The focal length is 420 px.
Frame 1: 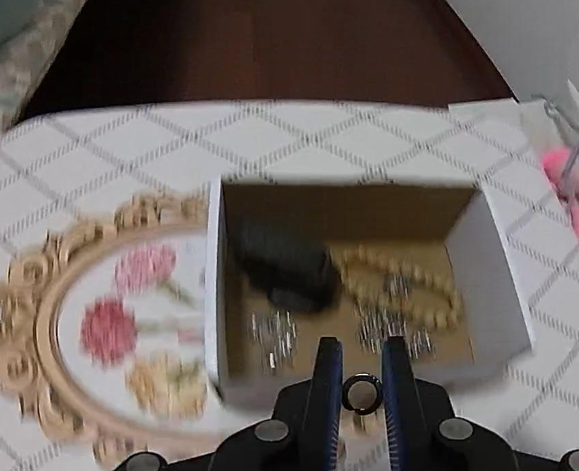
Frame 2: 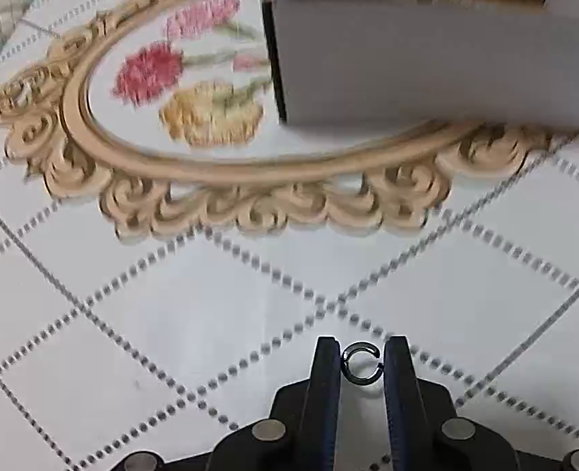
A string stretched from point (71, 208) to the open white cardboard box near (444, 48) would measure 7.0 inches.
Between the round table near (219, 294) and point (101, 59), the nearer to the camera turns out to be the round table near (219, 294).
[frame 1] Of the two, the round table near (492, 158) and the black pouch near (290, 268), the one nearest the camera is the black pouch.
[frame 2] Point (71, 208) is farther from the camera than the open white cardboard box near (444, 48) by 1.8 inches.
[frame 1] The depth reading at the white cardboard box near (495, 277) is 9.6 inches.
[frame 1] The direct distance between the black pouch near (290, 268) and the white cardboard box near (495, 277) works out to 5.1 inches.
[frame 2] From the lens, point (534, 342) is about 5.4 inches away.
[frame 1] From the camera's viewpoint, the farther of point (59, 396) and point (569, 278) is point (569, 278).
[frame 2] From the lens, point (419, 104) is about 6.7 inches away.
